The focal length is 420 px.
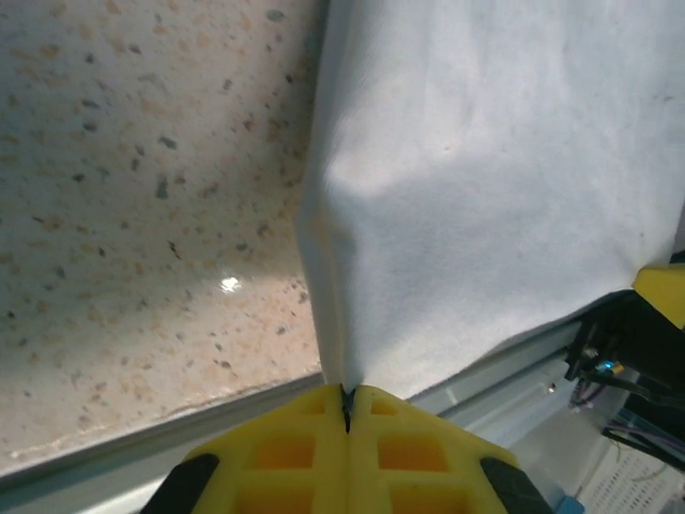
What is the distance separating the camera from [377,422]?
72mm

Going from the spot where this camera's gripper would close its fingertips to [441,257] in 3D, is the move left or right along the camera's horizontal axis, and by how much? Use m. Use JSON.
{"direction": "right", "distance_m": 0.033}

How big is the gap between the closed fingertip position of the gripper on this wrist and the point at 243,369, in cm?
5.0

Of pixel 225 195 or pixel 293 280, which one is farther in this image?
pixel 293 280

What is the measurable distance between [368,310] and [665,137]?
0.784ft

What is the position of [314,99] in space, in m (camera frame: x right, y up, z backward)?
(-0.007, 0.042, -0.110)

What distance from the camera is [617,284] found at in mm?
259

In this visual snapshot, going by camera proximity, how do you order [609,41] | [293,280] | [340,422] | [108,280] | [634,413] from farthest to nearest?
[634,413]
[609,41]
[293,280]
[108,280]
[340,422]

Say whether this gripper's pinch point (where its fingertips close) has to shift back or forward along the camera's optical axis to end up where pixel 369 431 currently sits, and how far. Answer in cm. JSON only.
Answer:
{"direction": "back", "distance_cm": 2.4}

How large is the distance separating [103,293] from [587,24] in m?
0.196

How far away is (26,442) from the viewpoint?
0.098 meters

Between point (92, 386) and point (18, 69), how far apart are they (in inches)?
2.83

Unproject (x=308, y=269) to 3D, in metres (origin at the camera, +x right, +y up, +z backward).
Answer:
(-0.009, -0.003, -0.113)

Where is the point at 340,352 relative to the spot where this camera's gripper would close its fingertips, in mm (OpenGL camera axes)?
(-2, 9, -16)

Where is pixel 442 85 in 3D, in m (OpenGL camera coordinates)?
(0.030, 0.052, -0.125)

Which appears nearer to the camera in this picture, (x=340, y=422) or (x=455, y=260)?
(x=340, y=422)

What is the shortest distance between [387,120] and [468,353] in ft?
0.339

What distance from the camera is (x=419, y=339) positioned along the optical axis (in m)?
0.145

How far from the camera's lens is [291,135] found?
0.360 feet

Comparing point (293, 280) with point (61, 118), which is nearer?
point (61, 118)

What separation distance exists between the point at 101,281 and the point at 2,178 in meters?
0.028

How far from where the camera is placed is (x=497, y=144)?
15.3 cm

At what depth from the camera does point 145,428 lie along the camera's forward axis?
0.117 metres

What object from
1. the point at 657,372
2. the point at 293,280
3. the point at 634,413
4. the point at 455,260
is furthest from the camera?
the point at 634,413

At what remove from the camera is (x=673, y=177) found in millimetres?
269

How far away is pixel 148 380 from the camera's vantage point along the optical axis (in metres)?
0.112

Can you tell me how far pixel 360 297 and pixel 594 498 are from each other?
36.62 inches
